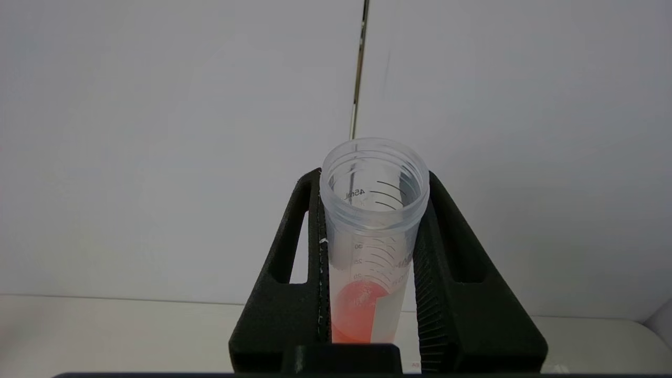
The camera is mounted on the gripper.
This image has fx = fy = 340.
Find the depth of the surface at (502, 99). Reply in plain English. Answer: The camera is separated from the surface at (502, 99) by 25.6 centimeters.
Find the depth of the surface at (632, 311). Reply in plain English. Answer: The camera is separated from the surface at (632, 311) by 41.9 centimeters.
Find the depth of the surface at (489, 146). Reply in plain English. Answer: The camera is separated from the surface at (489, 146) by 27.9 centimeters.
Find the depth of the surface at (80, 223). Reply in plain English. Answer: The camera is separated from the surface at (80, 223) by 33.5 centimeters.
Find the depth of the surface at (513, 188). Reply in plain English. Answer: The camera is separated from the surface at (513, 188) by 30.5 centimeters.
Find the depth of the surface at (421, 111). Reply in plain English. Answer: The camera is separated from the surface at (421, 111) by 26.1 centimeters.
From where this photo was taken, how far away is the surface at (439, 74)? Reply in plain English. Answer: The range from the camera to the surface at (439, 74) is 24.5 centimeters.
